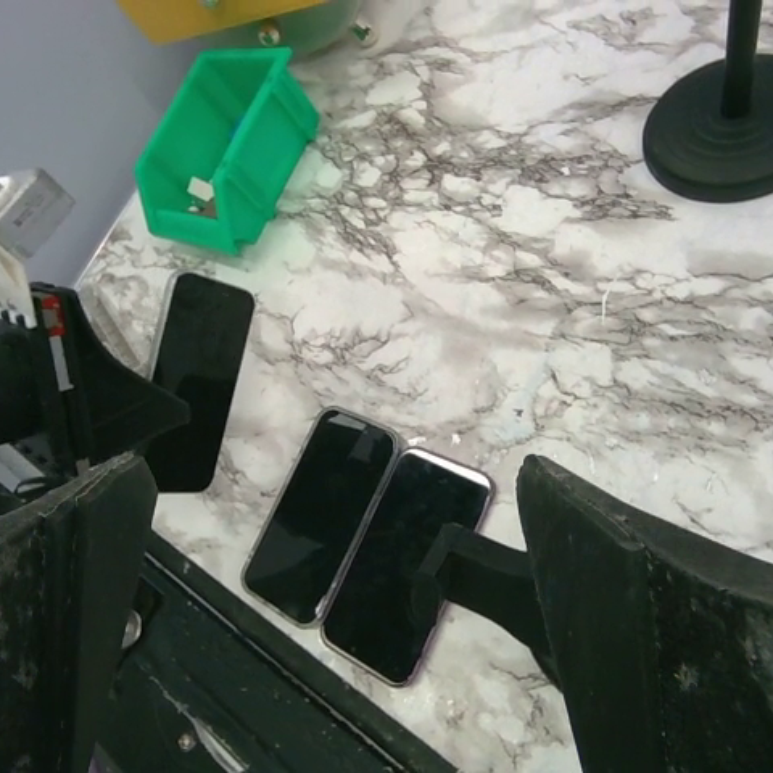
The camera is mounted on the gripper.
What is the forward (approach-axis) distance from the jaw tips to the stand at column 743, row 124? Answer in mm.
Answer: The along-axis distance from the fingertips to the stand at column 743, row 124 works out to 313 mm.
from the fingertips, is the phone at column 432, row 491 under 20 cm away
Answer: nope
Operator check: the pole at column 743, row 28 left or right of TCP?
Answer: In the photo, the pole at column 743, row 28 is found to the right of the gripper.
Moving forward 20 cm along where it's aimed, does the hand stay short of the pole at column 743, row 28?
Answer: yep
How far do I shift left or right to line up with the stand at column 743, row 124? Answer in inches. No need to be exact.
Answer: To be in line with the stand at column 743, row 124, the fingertips should slide 10 in right.
